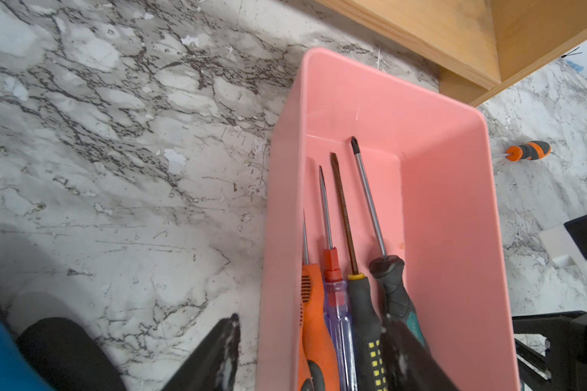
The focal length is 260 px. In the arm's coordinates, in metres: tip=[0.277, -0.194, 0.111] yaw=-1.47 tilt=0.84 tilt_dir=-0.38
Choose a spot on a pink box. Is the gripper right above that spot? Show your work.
Pink box: pixel (422, 135)
Where the gripper would land: (291, 321)
Error right in the picture ≈ 0.135 m
Error up in the picture ≈ 0.119 m
Picture right, in the arm's axes = (cos(yaw), sin(yaw)) = (cos(-1.47), sin(-1.47)) = (0.101, -0.995)
Picture up, in the arm's axes = (-sin(yaw), cos(yaw)) = (0.995, 0.101)
Move = error right × picture right + error up × picture up = 0.135 × (0.101, -0.995) + 0.119 × (0.995, 0.101) = (0.132, -0.122) m
Goal = tip + move = (0.277, -0.194) + (0.132, -0.122) = (0.409, -0.316) m
Distance to move = √(0.132² + (-0.122)²) = 0.180 m
Lined up (within 0.02 m)? 0.180 ≥ 0.02, so no
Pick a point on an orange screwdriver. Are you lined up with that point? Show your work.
Orange screwdriver: pixel (317, 339)
Where the gripper would land: (291, 321)
Error right in the picture ≈ 0.044 m
Error up in the picture ≈ -0.026 m
Picture right, in the arm's axes = (cos(yaw), sin(yaw)) = (cos(-1.47), sin(-1.47)) = (0.101, -0.995)
Picture up, in the arm's axes = (-sin(yaw), cos(yaw)) = (0.995, 0.101)
Move = error right × picture right + error up × picture up = 0.044 × (0.101, -0.995) + (-0.026) × (0.995, 0.101) = (-0.021, -0.046) m
Goal = tip + move = (0.277, -0.194) + (-0.021, -0.046) = (0.256, -0.240) m
Distance to move = √((-0.021)² + (-0.046)²) = 0.051 m
Lined up (within 0.02 m)? 0.051 ≥ 0.02, so no
